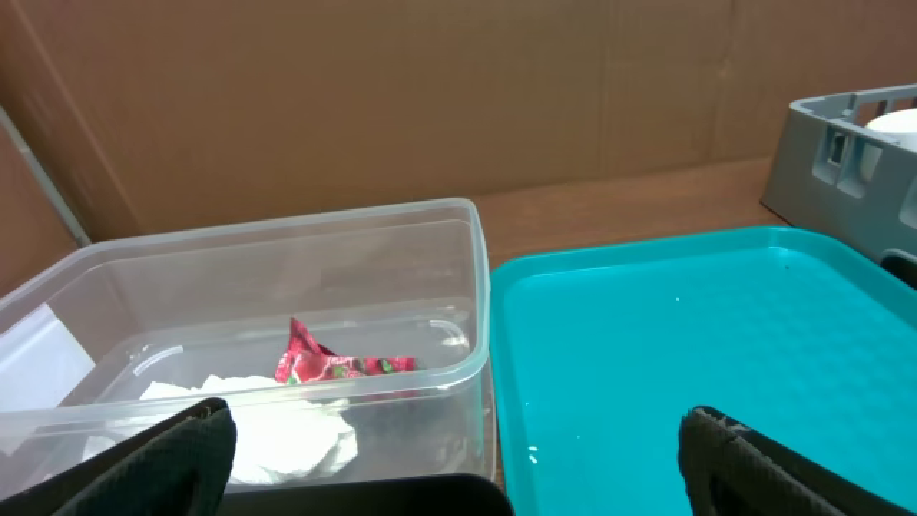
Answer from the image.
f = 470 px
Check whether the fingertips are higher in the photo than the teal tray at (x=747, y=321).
no
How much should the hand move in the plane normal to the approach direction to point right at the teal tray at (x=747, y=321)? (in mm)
right 212mm / down 119mm
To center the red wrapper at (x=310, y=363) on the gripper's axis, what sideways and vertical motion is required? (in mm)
left 106mm / down 138mm
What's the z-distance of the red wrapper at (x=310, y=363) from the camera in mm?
328mm
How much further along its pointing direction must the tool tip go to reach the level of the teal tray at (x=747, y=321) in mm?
217mm
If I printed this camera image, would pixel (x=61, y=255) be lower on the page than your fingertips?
no
